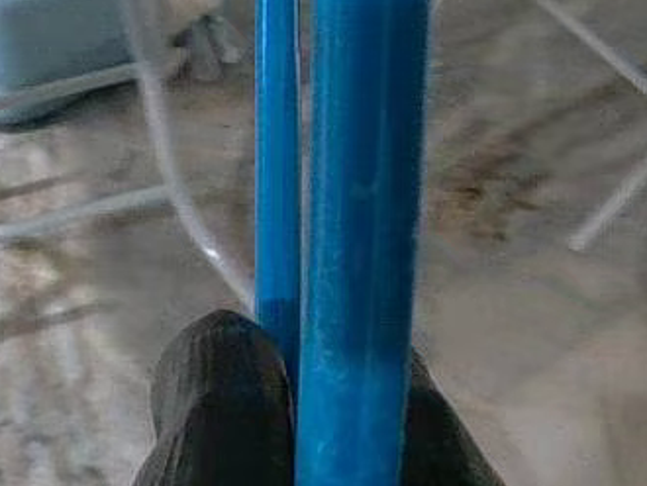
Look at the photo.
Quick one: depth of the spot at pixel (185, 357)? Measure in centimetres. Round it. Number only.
8
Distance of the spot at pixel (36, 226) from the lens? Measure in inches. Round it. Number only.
35
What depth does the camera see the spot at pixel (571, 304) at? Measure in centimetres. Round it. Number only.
94
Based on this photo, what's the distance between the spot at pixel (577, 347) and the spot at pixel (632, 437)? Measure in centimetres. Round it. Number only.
11
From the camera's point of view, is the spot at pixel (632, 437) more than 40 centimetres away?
Yep.
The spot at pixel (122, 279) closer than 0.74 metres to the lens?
Nope.
